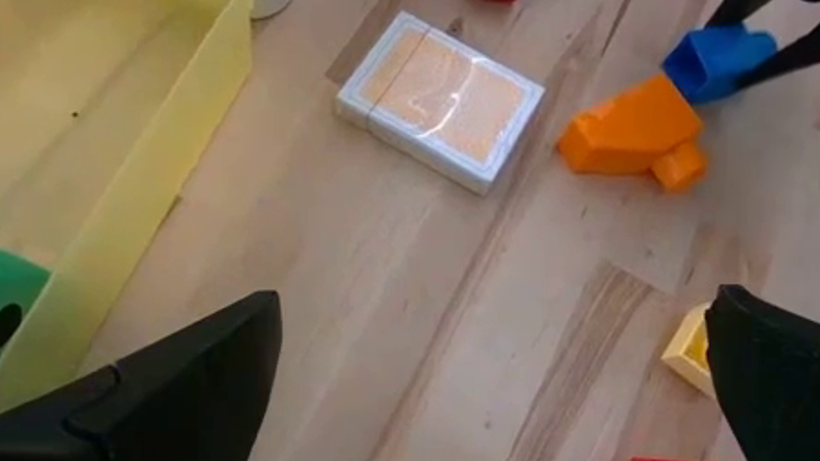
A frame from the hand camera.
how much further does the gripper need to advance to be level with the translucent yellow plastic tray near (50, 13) Roughly 9.3 inches ahead of the tips.
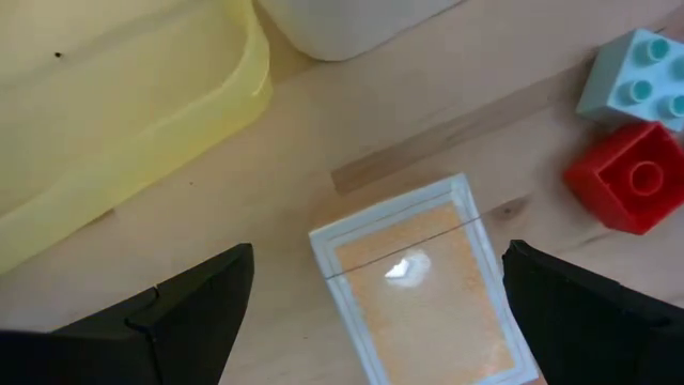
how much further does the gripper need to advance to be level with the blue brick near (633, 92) Roughly 1.5 inches ahead of the tips.
